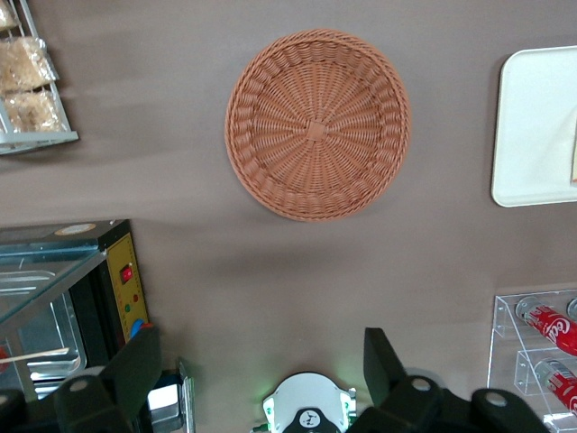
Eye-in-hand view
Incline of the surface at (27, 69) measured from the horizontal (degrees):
17
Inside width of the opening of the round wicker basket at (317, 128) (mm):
273
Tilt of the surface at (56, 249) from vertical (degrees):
55
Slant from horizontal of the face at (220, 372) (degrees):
0
